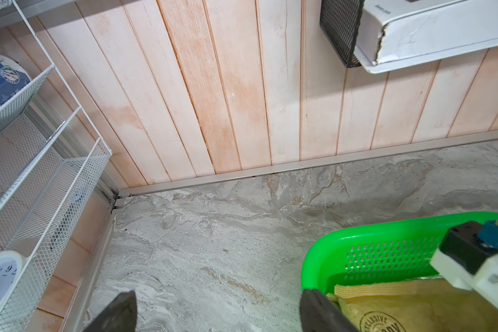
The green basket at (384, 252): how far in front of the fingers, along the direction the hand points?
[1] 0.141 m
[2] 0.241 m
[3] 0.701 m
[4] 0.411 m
[1] 0.141 m
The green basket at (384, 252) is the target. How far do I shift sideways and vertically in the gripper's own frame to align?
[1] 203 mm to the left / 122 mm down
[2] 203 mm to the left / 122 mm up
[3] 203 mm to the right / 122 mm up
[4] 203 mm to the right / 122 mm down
[4] 203 mm to the right / 122 mm down
